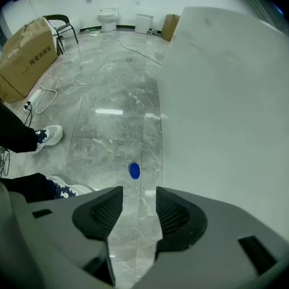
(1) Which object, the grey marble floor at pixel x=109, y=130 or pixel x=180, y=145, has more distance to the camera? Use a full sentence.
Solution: Between pixel x=180, y=145 and the grey marble floor at pixel x=109, y=130, the one that lies farther from the camera is the grey marble floor at pixel x=109, y=130.
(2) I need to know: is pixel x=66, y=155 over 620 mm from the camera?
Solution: No
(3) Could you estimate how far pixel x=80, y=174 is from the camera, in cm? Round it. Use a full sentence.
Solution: The estimated depth of pixel x=80, y=174 from the camera is 36 cm.
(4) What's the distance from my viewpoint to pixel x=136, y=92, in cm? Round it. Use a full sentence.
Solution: Pixel x=136, y=92 appears at a camera distance of 53 cm.
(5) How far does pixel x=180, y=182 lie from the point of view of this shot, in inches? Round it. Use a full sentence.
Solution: In this image, the depth of pixel x=180, y=182 is roughly 11 in.
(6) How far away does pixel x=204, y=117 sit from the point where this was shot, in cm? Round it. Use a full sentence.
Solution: In camera coordinates, pixel x=204, y=117 has a depth of 20 cm.
